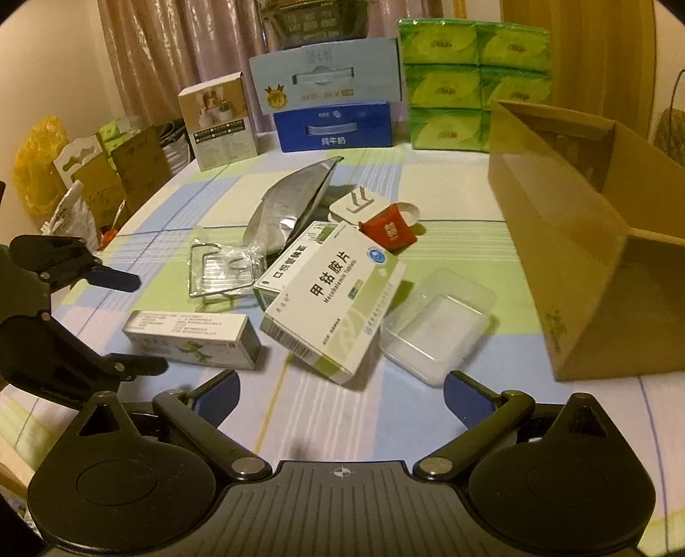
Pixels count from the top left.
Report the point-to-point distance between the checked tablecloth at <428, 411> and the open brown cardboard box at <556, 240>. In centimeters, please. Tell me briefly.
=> Just about 15.4 centimetres.
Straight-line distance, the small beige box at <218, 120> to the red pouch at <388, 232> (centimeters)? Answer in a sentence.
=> That's roughly 46.3 centimetres.
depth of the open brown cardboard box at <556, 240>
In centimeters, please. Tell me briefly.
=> Close to 19.4 centimetres.
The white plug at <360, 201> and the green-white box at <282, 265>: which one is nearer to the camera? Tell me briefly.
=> Closer: the green-white box
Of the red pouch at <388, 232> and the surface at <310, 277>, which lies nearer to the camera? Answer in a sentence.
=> The surface at <310, 277> is closest.
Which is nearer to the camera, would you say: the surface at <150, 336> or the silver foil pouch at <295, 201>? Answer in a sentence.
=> Pretty sure it's the surface at <150, 336>.
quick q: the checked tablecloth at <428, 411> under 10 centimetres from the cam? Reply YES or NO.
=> NO
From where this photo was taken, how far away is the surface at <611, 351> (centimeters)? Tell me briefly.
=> Depth: 15.7 centimetres.
